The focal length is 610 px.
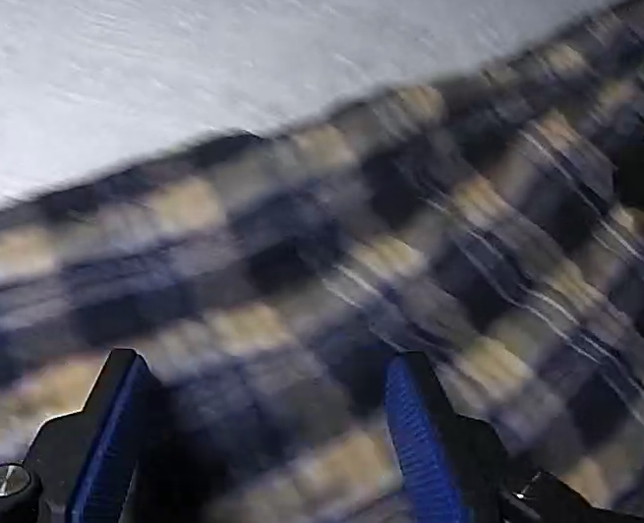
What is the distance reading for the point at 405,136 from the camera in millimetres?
190

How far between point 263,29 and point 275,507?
185 mm

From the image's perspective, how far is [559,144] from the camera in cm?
20.1

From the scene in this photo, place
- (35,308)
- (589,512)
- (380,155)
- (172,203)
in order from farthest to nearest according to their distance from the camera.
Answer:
(380,155) > (172,203) > (35,308) > (589,512)

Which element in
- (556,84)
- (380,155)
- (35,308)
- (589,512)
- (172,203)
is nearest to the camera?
(589,512)

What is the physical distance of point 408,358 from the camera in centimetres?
11.7

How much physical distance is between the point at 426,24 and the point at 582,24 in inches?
2.96

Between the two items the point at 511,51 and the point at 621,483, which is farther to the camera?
the point at 511,51

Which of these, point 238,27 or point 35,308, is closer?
point 35,308

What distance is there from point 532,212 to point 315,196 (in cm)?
7.2

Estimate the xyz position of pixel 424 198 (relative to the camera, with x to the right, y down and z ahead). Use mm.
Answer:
(31, -19, 180)

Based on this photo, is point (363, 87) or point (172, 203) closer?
point (172, 203)

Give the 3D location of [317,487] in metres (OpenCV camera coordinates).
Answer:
(0.000, 0.053, 0.135)

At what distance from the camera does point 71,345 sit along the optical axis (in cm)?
13.4

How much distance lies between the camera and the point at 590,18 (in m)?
0.250

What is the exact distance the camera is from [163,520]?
0.408 feet

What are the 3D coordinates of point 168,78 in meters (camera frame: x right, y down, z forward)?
(-0.056, -0.067, 0.211)

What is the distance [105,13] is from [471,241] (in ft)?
0.563

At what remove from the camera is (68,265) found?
144 millimetres

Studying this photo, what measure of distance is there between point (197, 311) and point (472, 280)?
76mm

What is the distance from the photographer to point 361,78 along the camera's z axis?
0.760 feet

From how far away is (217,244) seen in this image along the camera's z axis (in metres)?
0.157

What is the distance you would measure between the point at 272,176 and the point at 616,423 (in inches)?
4.77
